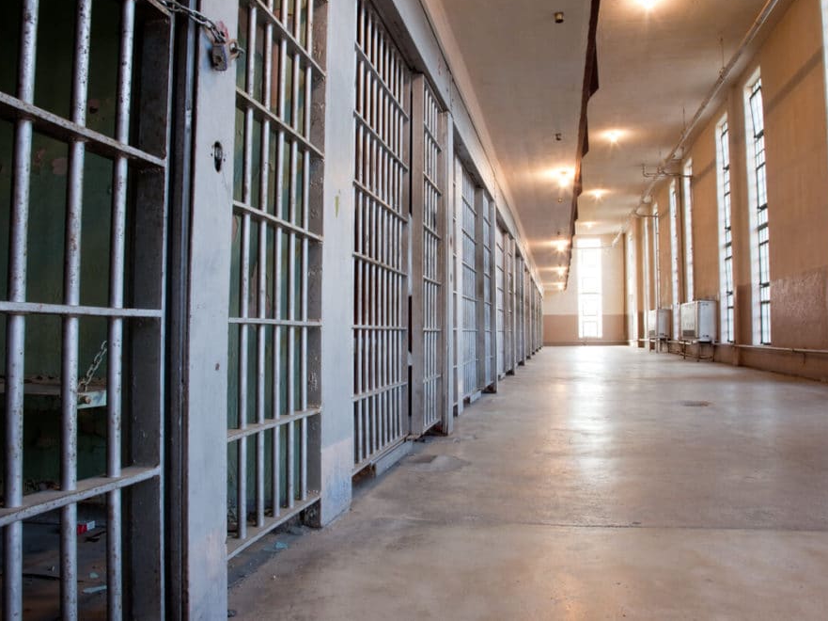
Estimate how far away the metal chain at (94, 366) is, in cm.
311.1
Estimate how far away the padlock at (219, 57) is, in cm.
197.2
